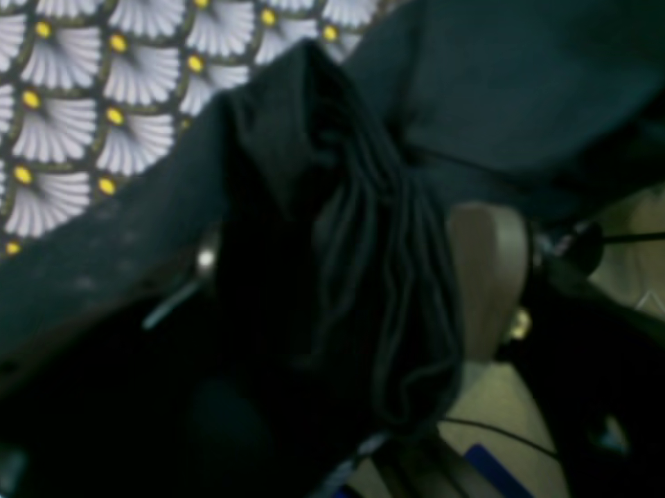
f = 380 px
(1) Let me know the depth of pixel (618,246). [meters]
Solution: 1.067
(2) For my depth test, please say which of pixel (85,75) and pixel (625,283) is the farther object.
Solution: pixel (625,283)
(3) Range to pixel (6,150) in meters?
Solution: 0.148
